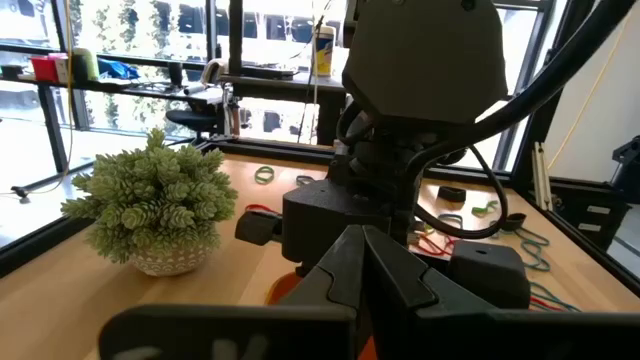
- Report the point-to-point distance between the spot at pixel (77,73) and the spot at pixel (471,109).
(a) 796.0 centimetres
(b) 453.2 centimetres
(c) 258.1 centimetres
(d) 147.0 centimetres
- (c) 258.1 centimetres
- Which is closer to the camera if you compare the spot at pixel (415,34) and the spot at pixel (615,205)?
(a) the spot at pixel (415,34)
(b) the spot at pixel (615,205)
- (a) the spot at pixel (415,34)
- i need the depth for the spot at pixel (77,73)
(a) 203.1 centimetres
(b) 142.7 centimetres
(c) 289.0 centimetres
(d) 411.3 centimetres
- (a) 203.1 centimetres
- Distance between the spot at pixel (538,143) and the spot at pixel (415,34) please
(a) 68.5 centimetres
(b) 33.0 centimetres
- (a) 68.5 centimetres
